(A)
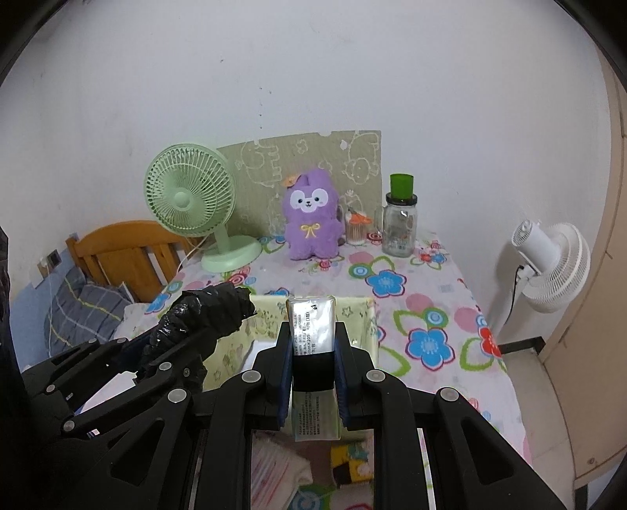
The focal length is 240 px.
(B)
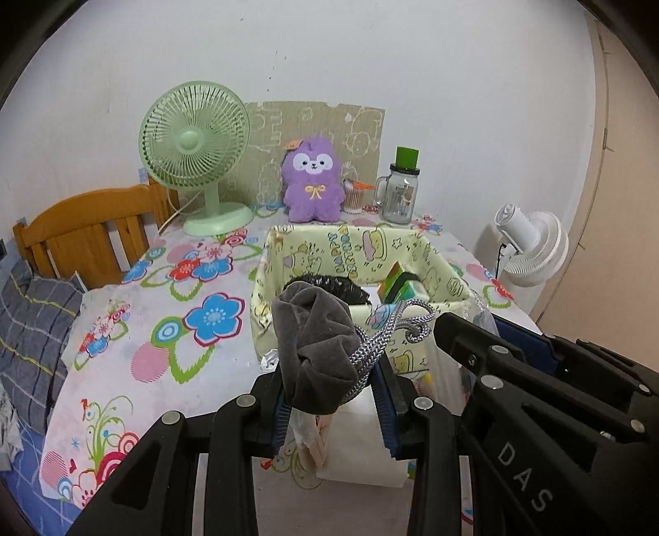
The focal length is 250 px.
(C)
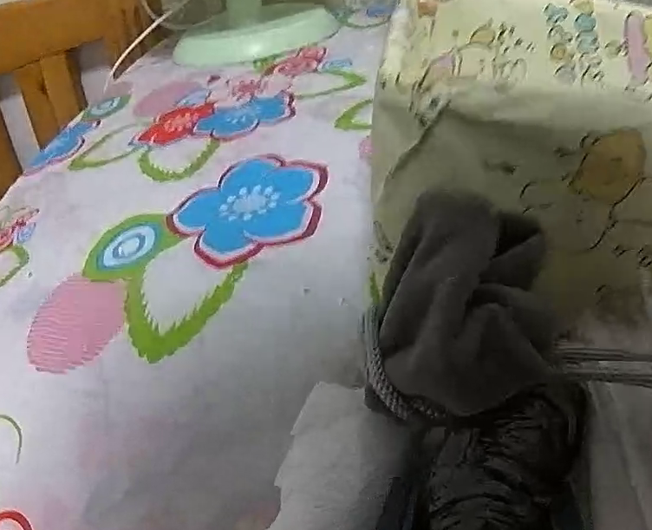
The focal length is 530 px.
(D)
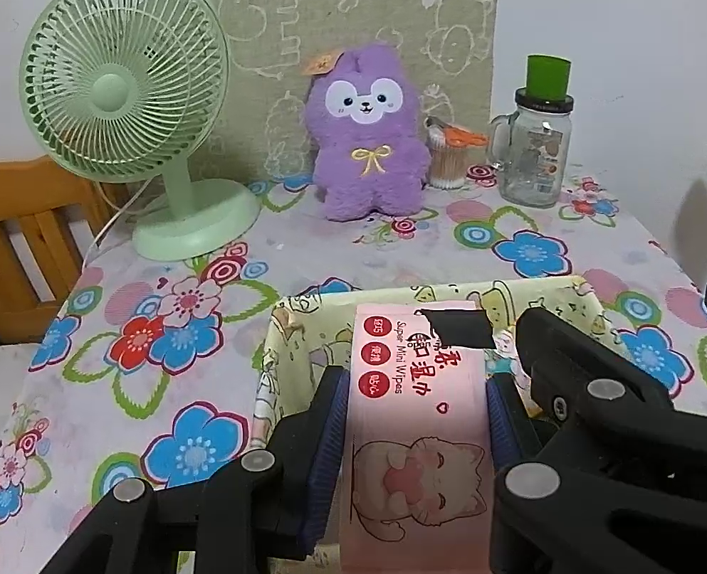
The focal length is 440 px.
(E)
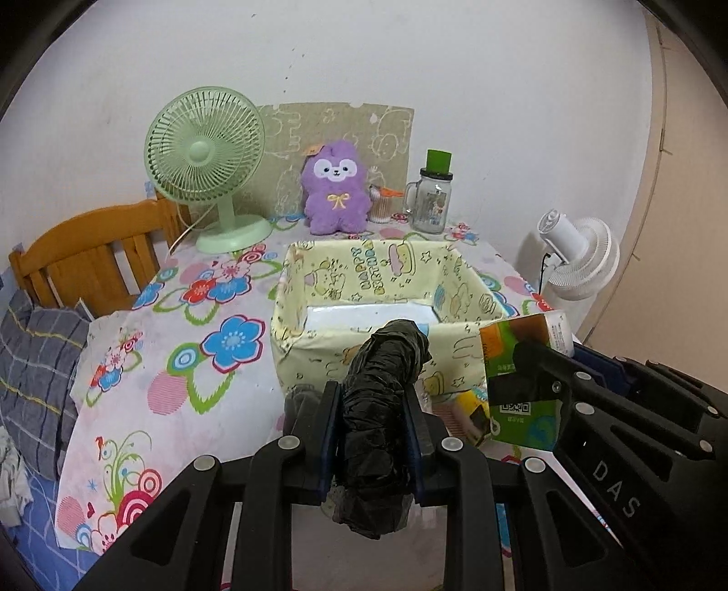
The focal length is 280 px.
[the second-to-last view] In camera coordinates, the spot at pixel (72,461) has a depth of 278 millimeters.
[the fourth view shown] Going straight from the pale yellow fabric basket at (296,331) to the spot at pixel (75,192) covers 530 millimeters.
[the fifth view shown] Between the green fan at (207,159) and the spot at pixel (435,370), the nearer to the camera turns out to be the spot at pixel (435,370).
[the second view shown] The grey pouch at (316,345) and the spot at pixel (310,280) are 197 millimeters apart.
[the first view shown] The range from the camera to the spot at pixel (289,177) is 607 millimeters.
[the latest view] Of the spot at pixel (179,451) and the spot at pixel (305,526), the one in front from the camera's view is the spot at pixel (305,526).
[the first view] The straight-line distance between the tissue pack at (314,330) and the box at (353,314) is 209 millimeters.
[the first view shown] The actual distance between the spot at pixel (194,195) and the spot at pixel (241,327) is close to 282 millimeters.
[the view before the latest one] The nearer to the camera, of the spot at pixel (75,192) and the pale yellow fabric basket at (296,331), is the pale yellow fabric basket at (296,331).
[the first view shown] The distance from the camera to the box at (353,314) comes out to 305 millimeters.
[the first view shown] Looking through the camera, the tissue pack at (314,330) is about 105 millimeters away.
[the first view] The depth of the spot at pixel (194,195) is 423 millimeters.
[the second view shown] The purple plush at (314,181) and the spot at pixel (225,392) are 459 millimeters apart.
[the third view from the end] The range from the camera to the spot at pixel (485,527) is 84 millimeters.
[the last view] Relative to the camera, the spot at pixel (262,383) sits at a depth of 272 millimeters.
